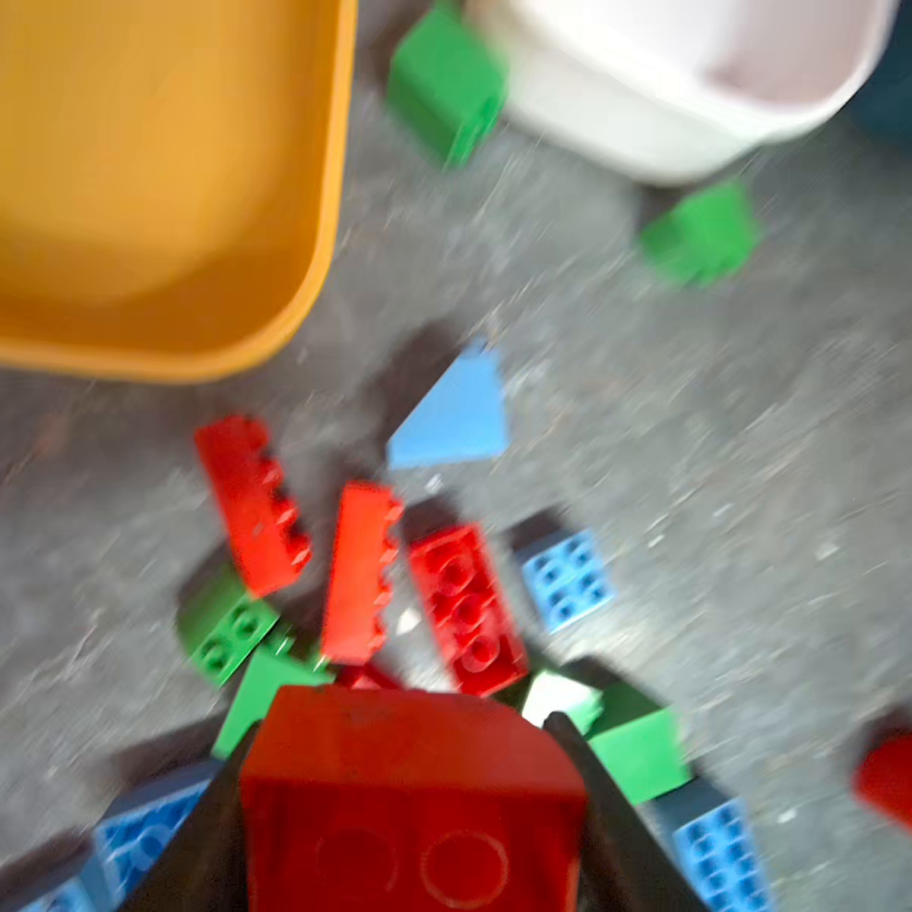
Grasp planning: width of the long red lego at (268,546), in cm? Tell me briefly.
Roughly 2.3 cm.

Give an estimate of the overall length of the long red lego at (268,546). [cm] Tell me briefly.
Around 6.3 cm long.

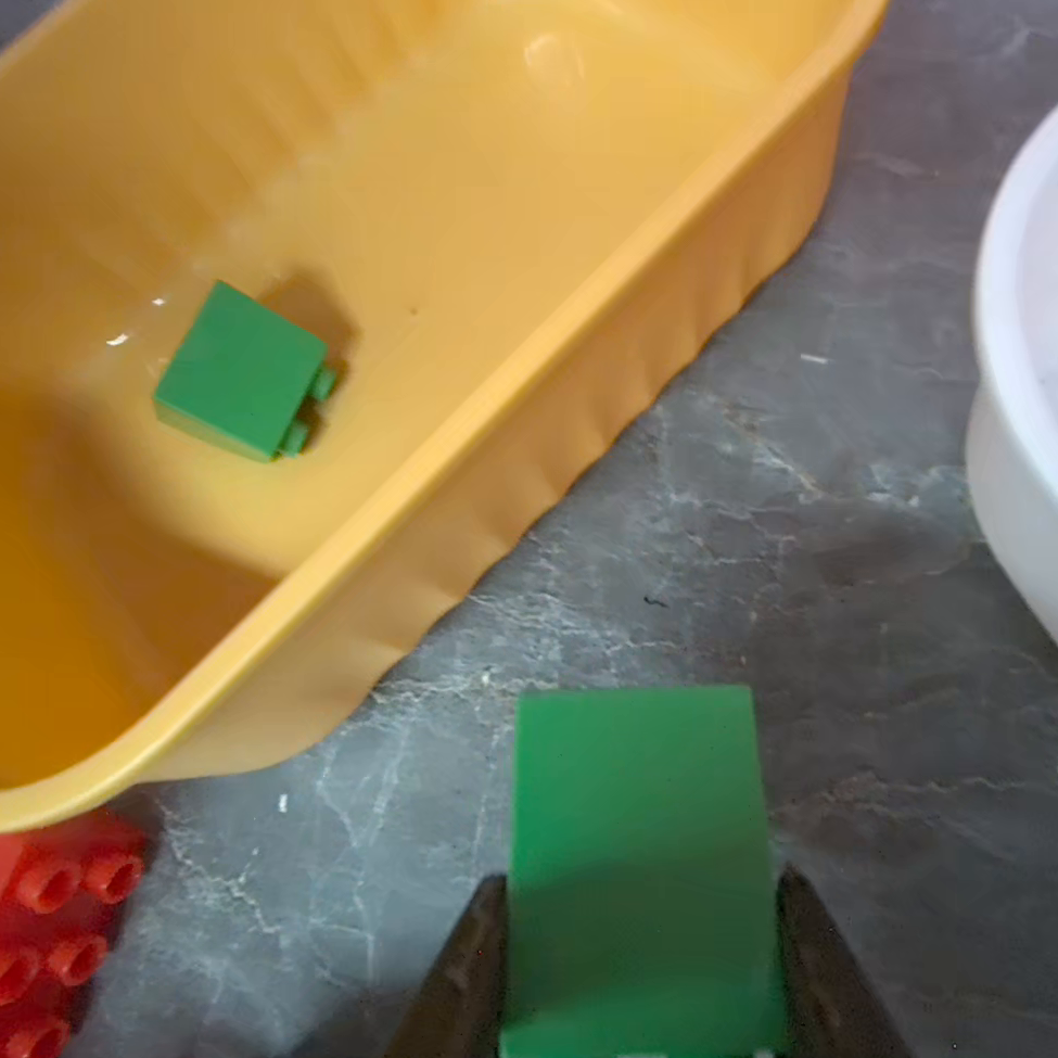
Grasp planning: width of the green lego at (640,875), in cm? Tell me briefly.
Roughly 3.1 cm.

